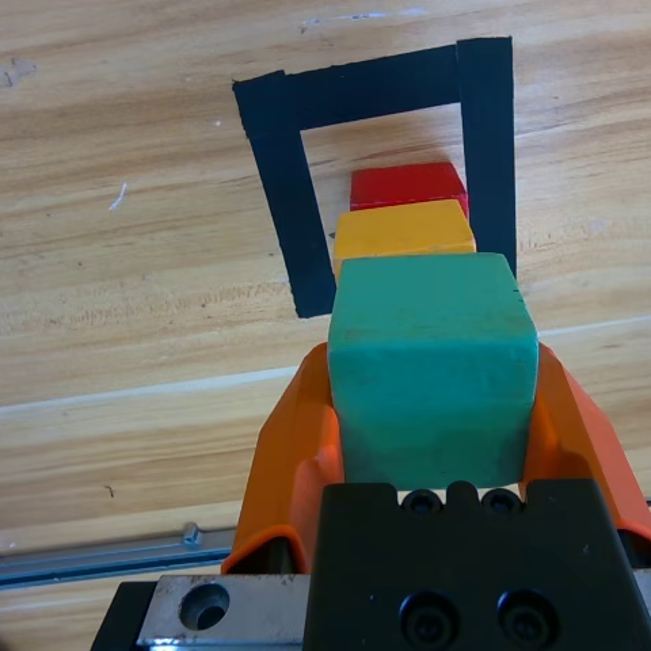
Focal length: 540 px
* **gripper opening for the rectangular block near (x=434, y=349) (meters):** 0.040
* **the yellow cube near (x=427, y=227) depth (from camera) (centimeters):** 15.8
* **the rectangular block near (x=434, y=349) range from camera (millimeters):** 102
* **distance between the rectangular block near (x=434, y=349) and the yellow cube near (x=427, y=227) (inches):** 2.6
